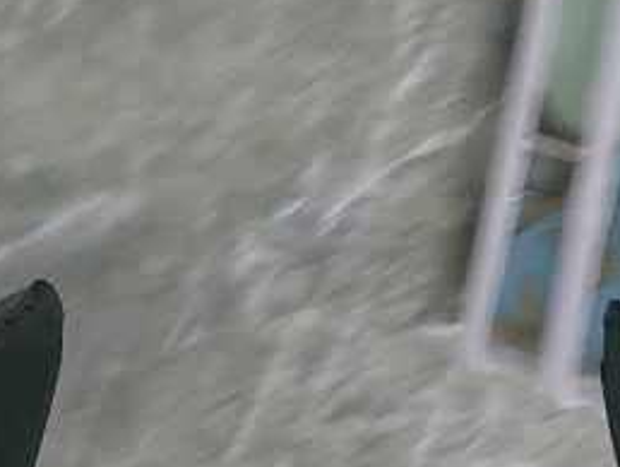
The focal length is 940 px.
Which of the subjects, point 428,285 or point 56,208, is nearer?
point 56,208

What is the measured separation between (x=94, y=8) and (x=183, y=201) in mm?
85

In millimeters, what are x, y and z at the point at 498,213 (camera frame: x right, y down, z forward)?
(86, -9, 424)

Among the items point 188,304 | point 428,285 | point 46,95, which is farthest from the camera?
point 428,285

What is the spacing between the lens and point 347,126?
43.6 cm

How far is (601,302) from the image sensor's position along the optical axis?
1.228ft

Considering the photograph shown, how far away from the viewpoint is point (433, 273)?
1.559 feet

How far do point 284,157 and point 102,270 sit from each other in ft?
0.309

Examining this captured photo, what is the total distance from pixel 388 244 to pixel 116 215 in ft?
0.453

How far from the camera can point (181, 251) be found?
1.312 ft

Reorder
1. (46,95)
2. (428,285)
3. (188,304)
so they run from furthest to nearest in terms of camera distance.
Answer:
(428,285) → (188,304) → (46,95)

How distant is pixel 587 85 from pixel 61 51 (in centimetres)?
22.5

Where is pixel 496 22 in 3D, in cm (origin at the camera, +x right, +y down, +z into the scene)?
(9.6, -10.8, 47.5)

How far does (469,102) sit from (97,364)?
8.73 inches

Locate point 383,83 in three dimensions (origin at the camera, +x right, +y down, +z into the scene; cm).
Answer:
(3.5, -7.1, 44.2)

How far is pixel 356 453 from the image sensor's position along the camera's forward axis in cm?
46.6

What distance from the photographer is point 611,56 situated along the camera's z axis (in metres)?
0.377

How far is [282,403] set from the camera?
0.438m

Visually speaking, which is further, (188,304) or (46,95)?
(188,304)

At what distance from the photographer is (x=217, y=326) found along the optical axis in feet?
1.358

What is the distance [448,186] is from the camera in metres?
0.473

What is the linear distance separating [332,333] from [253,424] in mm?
56
